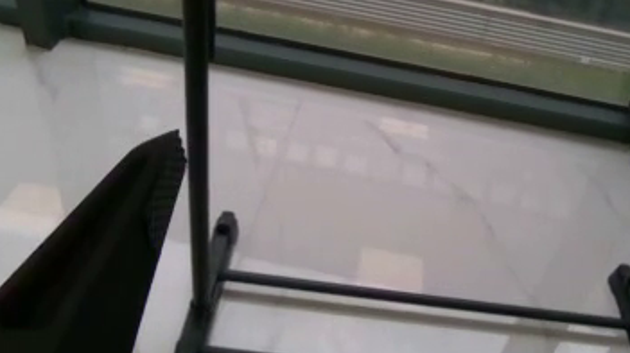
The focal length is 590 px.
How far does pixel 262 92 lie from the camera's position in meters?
1.258

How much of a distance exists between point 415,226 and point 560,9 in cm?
61.7

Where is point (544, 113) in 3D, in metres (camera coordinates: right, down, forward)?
(0.518, -0.141, 1.282)

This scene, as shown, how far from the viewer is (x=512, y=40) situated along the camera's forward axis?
128.0 centimetres

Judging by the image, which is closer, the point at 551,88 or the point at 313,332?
the point at 313,332

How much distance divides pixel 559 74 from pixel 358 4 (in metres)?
0.495

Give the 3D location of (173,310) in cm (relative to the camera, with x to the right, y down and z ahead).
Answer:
(-19.6, 18.8, 83.4)

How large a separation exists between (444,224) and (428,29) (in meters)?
0.496

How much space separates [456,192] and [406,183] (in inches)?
3.80

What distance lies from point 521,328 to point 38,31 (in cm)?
111.5

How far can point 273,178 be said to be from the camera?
1.065 metres

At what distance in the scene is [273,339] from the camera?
0.826 metres

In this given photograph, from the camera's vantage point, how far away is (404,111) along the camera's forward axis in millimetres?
1266

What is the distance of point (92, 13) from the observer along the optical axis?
1.324m

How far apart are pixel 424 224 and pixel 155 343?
479 mm

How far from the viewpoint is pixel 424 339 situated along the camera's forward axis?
2.787 feet

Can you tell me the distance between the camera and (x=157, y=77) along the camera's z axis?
1.237 meters

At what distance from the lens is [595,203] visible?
3.636 ft

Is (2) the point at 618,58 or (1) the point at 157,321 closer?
(1) the point at 157,321

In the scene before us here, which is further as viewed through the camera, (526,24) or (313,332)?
(526,24)

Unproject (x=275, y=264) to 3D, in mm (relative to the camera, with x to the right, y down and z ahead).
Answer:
(-60, 138, 925)
